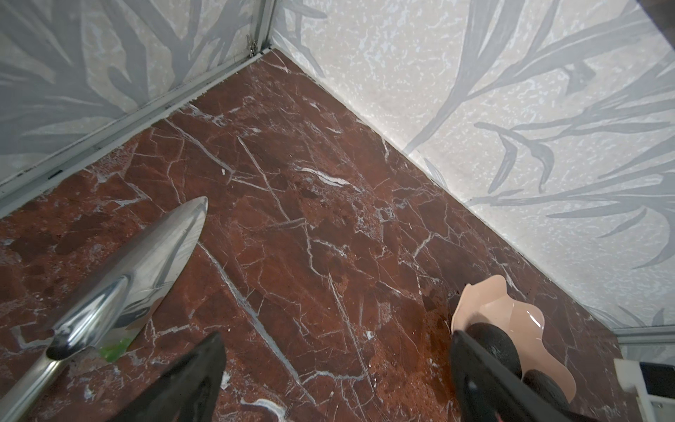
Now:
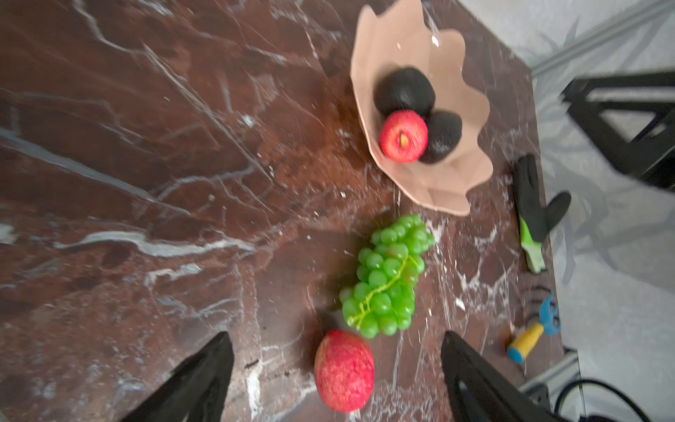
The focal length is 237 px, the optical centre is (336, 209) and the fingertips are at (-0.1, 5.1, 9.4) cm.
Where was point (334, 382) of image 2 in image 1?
out of view
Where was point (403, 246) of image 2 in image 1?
out of view
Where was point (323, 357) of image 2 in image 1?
out of view
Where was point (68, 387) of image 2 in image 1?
out of view
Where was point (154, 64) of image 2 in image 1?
[329, 285]
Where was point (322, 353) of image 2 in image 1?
out of view
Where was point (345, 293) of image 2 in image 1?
out of view
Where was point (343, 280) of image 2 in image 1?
out of view
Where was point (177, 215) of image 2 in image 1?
[307, 402]
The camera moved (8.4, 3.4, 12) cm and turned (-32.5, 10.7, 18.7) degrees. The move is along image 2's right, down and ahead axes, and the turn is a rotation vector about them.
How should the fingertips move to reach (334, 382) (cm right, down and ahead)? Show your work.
Same point in image 1: out of view, so can't triangulate
Estimated depth ~ 19.7 cm
Right of the camera ~ -0.2 cm
Down from the camera ~ 13.4 cm
Offset = (right, down, depth) - fingertips = (-0.2, 13.4, 19.7) - (-0.1, 5.1, 9.4) = (-0.1, 8.3, 10.3) cm
Would closing now pinch that exact spot? no
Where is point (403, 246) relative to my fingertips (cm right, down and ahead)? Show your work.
Same point in image 1: out of view, so can't triangulate
Estimated depth ~ 25.3 cm
Right of the camera ~ 7.1 cm
Down from the camera ~ 3.6 cm
Offset = (right, down, depth) - fingertips = (7.1, 3.6, 25.3) - (-0.1, 5.1, 9.4) = (7.2, -1.5, 15.9) cm
Would closing now pinch that exact spot? no
